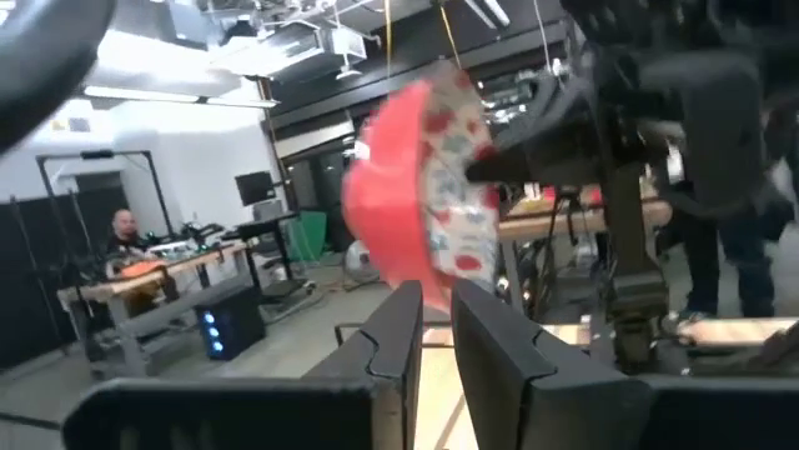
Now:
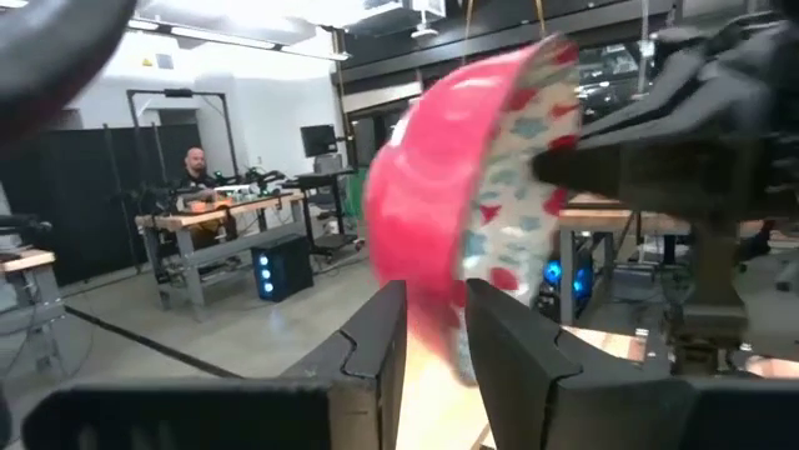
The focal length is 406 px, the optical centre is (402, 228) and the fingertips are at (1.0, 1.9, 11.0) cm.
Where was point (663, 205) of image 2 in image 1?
[564, 179]
